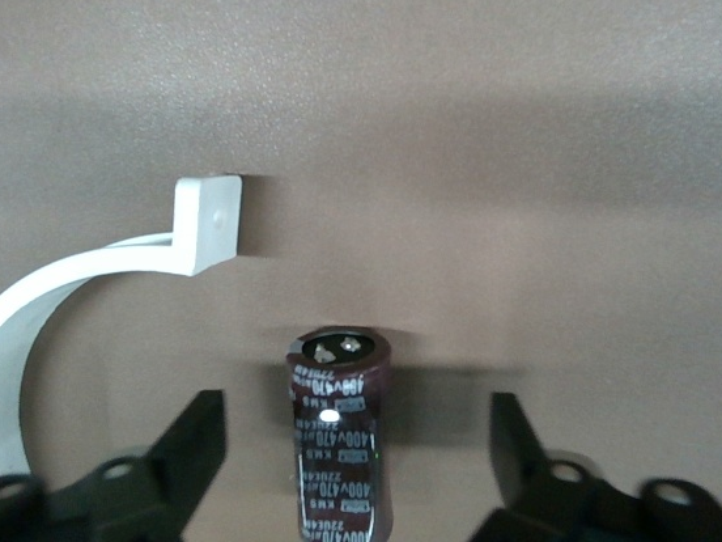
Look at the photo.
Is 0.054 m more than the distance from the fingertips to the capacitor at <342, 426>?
Yep.
